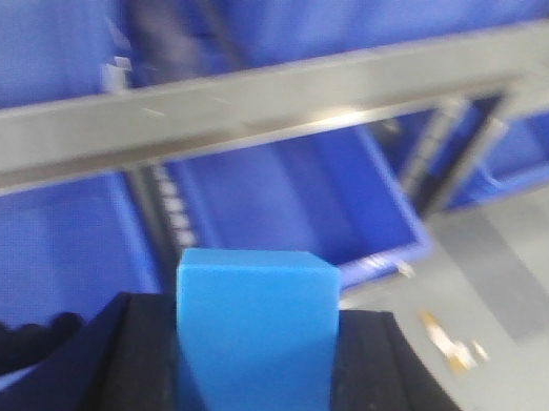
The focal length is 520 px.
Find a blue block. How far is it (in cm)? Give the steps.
Position in the image: (258, 310)
Edges: (179, 336), (336, 336)
Size in pixels = 336 - 179 = 157 px
Physical size ≈ 3.2 cm
Depth = focal length × physical size / size in pixels = 520 × 3.2 / 157 = 10.6 cm
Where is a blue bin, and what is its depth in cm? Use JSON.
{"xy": [321, 194], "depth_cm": 103.7}
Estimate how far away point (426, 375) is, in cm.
9.2
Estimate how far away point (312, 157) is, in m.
1.065
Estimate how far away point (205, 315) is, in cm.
10.4
